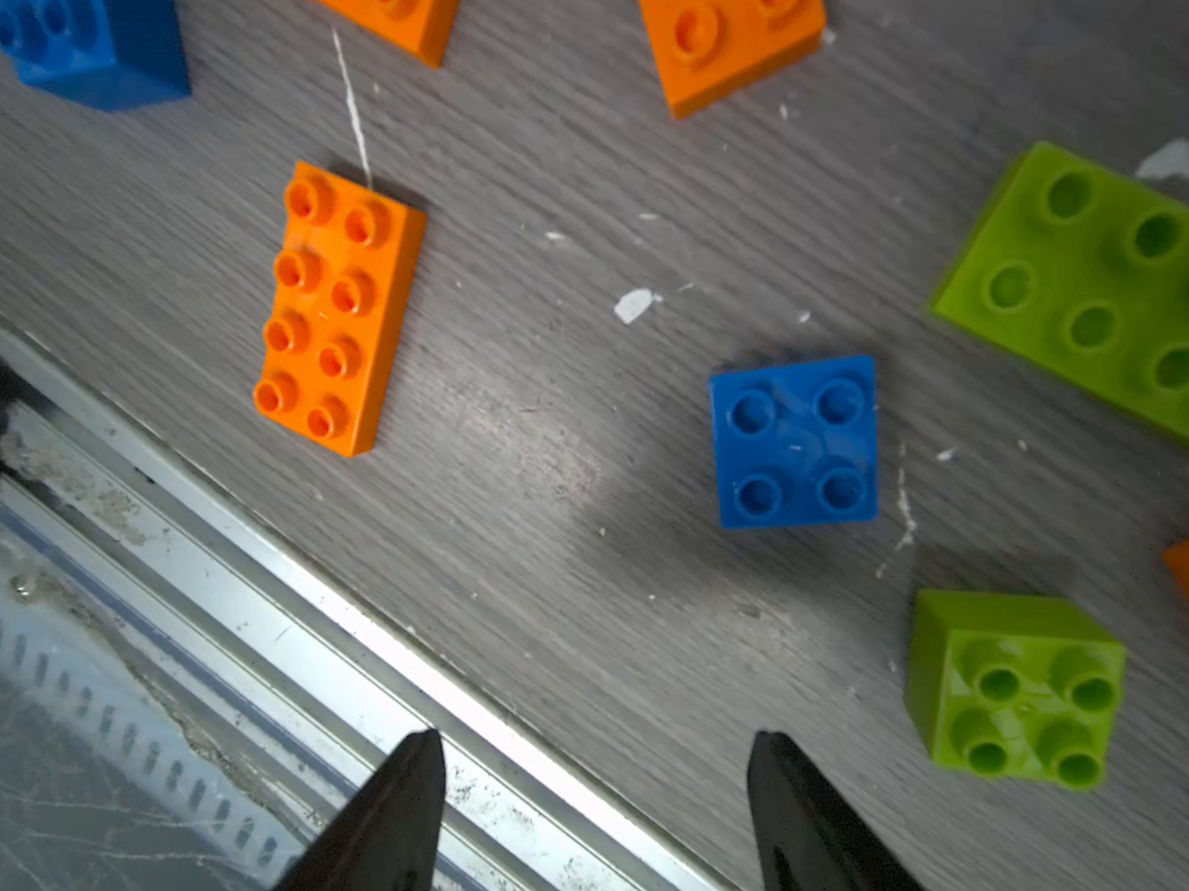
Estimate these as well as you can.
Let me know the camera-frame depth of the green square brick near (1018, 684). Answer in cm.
From the viewpoint of this photo, the green square brick near (1018, 684) is 10.0 cm away.
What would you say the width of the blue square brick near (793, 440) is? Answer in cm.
The blue square brick near (793, 440) has a width of 3.1 cm.
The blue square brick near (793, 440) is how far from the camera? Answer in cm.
The blue square brick near (793, 440) appears at a camera distance of 10.4 cm.
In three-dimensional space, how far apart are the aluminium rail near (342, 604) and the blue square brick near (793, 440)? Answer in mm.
The straight-line distance between the aluminium rail near (342, 604) and the blue square brick near (793, 440) is 142 mm.
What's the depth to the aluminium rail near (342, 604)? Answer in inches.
The z-distance from the camera to the aluminium rail near (342, 604) is 6.4 in.
